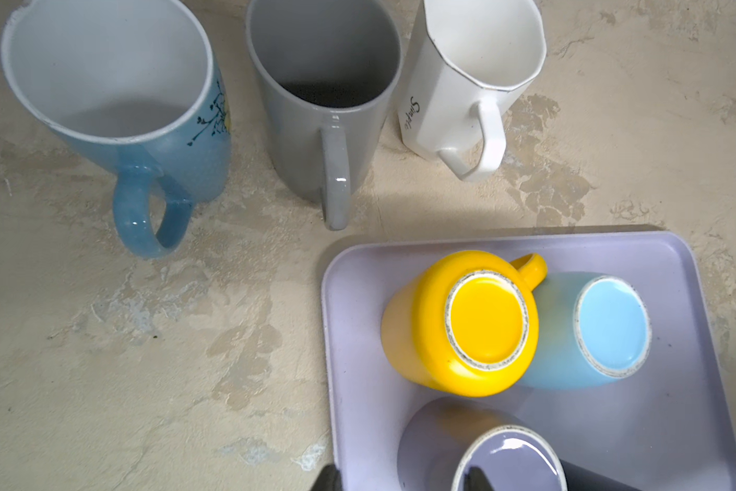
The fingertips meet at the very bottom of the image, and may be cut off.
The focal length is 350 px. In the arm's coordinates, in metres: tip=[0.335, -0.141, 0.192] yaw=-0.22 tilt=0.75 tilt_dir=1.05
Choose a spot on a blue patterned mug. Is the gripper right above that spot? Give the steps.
Blue patterned mug: pixel (112, 93)
Going straight down, the gripper lands at: (347, 420)
Offset right in the picture ≈ -0.152 m
Offset up in the picture ≈ 0.184 m
Picture right, in the arm's axes = (cos(yaw), sin(yaw)) = (cos(-0.22), sin(-0.22)) = (0.976, -0.218)
Picture up, in the arm's axes = (-sin(yaw), cos(yaw)) = (0.218, 0.976)
Move = offset right × picture right + offset up × picture up = -0.152 × (0.976, -0.218) + 0.184 × (0.218, 0.976) = (-0.108, 0.213) m
Target = tip + move = (0.335, -0.141) + (-0.108, 0.213) = (0.227, 0.072) m
Length of the move = √((-0.108)² + 0.213²) = 0.239 m
Lined up (within 0.02 m)? 0.239 ≥ 0.02, so no
